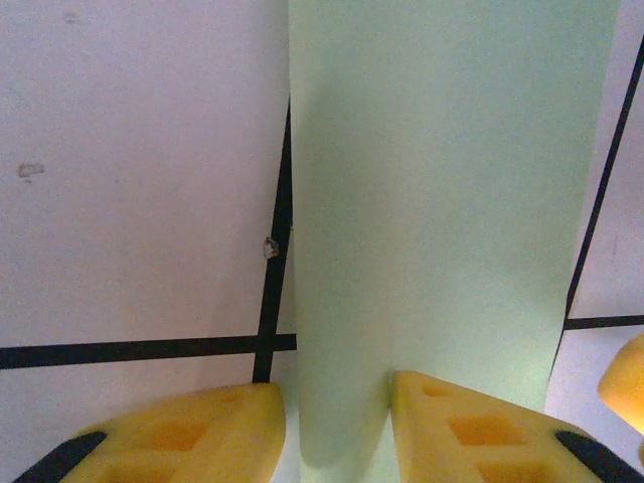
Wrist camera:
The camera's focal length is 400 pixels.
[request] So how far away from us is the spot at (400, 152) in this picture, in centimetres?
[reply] 8 cm from the camera.
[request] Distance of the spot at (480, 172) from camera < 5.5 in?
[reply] Yes
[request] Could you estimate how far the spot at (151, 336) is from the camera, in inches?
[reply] I'd estimate 3 in.
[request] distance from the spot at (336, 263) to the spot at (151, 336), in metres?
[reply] Close to 0.04 m.
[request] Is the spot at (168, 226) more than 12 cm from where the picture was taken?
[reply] No
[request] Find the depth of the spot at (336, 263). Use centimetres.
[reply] The camera is 8 cm from the spot at (336, 263).
